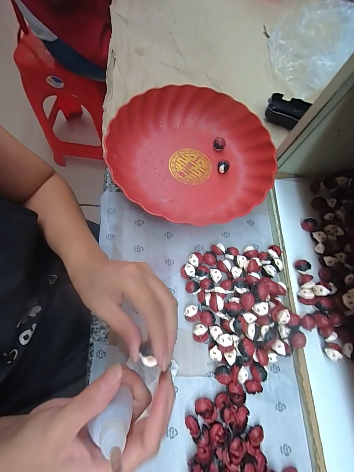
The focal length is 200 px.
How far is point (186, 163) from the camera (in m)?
0.281
